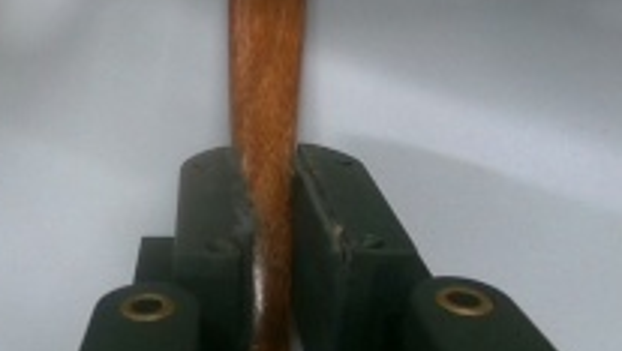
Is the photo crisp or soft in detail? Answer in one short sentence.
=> The photo is somewhat soft and blurry, with little fine detail.
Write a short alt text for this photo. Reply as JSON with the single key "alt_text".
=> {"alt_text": "A glossy brown wooden stick between the dark jaws of a gripper, against a pale grey background"}
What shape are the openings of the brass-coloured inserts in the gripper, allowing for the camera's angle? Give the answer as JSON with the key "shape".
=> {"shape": "round"}
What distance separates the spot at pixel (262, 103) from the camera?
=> 10.7 cm
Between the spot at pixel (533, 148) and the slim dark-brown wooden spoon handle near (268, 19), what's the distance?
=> 5.1 cm
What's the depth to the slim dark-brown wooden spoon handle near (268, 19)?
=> 11.8 cm
